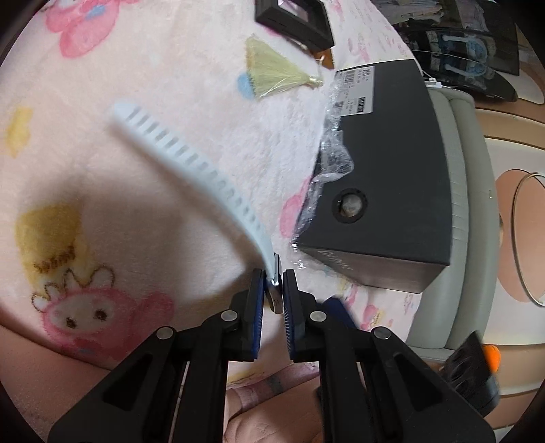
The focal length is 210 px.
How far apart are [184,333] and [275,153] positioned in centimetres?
11.6

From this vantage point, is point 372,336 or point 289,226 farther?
point 289,226

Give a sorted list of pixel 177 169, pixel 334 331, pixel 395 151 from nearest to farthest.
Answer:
pixel 334 331, pixel 177 169, pixel 395 151

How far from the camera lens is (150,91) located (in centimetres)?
7.5

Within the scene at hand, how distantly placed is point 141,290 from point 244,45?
0.536 feet

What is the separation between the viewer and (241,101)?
11.2cm

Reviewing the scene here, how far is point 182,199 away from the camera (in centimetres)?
9.6

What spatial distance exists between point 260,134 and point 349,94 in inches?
4.05

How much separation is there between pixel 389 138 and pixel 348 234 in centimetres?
7.3

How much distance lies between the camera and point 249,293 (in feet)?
0.30

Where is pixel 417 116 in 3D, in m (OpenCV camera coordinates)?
(0.103, -0.076, 0.107)

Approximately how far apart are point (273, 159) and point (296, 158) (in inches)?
0.83

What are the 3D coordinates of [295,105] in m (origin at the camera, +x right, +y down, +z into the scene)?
(0.018, -0.090, 0.141)

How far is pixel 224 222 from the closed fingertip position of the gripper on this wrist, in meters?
0.05

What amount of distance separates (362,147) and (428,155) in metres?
0.05

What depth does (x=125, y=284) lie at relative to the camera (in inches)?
3.13

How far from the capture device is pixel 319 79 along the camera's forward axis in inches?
6.18

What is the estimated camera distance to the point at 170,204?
0.09 metres

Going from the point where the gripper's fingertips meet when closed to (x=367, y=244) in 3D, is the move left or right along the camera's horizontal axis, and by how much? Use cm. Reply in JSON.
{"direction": "right", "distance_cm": 5.4}

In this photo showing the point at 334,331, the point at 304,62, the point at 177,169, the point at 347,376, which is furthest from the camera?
the point at 304,62

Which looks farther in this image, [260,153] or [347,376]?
[260,153]

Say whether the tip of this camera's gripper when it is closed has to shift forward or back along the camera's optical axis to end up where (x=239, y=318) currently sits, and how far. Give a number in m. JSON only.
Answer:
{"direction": "back", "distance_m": 0.054}

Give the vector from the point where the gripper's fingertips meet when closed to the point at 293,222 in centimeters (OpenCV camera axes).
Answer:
(1.5, -3.6, 1.3)

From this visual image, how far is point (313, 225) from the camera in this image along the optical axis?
13.8 cm

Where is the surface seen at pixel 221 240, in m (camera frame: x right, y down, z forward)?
(-0.026, 0.009, 0.107)

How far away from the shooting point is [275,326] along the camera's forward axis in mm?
140

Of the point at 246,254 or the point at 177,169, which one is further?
the point at 246,254
